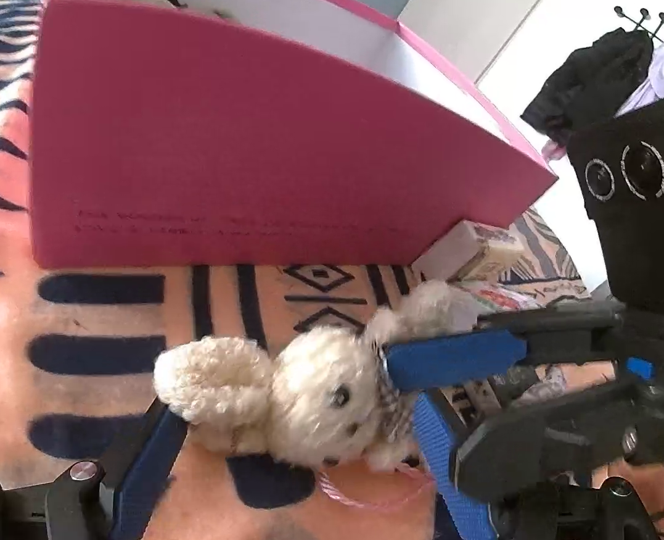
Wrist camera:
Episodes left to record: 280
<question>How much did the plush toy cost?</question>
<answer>I can't tell its price from the photo.</answer>
<question>Is the spot at pixel column 437, row 68 nearer the camera than the pink box @ column 238, row 150, or is it the reverse?</question>
<answer>The pink box @ column 238, row 150.</answer>
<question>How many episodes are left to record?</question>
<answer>280 episodes</answer>
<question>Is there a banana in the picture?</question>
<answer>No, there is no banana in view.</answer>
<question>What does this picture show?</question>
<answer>Robot grippers with blue pads are around a cream plush toy lying on an orange and black patterned cloth, with a large pink box behind it.</answer>
